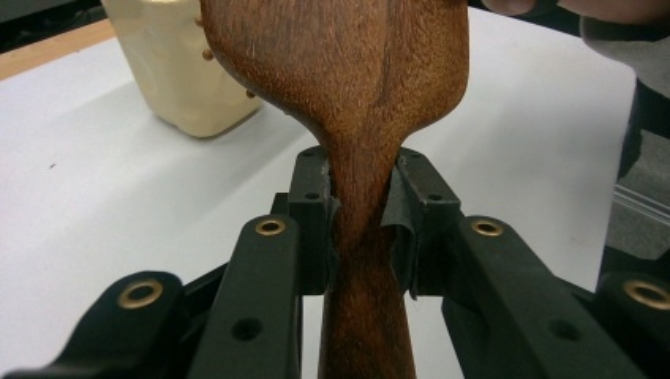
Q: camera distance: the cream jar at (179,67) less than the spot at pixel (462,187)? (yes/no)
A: yes
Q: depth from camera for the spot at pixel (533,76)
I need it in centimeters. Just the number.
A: 36.5
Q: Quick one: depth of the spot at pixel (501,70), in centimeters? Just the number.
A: 37.2
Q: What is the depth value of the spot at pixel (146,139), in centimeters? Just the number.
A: 28.0
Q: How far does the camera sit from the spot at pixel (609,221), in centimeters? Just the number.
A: 24.3
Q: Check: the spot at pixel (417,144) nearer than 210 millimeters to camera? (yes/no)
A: no
